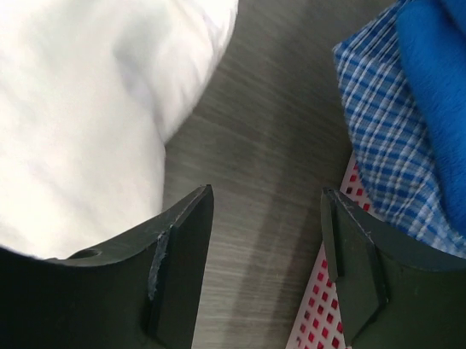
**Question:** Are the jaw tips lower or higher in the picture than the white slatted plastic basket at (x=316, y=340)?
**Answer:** higher

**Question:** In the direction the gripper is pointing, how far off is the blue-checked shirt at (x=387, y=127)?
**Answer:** 0.026 meters

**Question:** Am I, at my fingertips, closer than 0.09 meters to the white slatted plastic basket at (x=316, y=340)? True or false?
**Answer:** false

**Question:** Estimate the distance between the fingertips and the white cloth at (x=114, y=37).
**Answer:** 0.116 meters

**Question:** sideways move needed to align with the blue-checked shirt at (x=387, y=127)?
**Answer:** right by 0.054 meters

